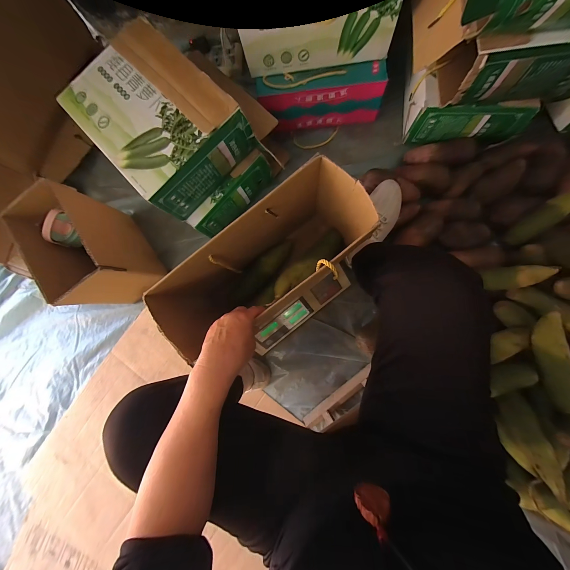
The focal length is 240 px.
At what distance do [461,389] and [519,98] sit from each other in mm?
723

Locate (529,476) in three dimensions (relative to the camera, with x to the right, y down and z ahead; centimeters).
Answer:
(56.1, 43.9, 55.5)

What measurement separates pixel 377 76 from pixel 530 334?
72.3cm

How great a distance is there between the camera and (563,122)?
2.042 ft

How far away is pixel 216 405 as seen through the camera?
284 millimetres

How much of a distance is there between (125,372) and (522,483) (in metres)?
1.097

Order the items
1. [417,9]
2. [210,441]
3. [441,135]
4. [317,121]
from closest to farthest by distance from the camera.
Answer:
[210,441], [417,9], [441,135], [317,121]

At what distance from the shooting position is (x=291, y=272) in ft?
1.694

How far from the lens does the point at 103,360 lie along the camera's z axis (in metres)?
0.793

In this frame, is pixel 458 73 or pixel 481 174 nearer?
pixel 458 73

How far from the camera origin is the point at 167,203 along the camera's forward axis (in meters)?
0.543

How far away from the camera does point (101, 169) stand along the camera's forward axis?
32.01 inches

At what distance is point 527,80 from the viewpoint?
52.1 centimetres

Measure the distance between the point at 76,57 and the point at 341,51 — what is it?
2.868 ft

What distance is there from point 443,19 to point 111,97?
0.712m

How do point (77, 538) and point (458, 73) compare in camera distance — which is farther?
point (77, 538)

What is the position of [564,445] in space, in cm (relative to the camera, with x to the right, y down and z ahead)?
(57.0, 32.8, 49.5)

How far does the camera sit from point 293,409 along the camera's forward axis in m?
0.708

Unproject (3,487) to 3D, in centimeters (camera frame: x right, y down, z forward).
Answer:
(-94.7, 67.9, 81.4)

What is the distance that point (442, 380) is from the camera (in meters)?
0.341

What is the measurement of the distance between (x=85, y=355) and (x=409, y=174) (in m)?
1.156

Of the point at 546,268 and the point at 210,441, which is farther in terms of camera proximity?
the point at 546,268

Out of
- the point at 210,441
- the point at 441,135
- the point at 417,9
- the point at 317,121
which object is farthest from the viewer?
the point at 317,121
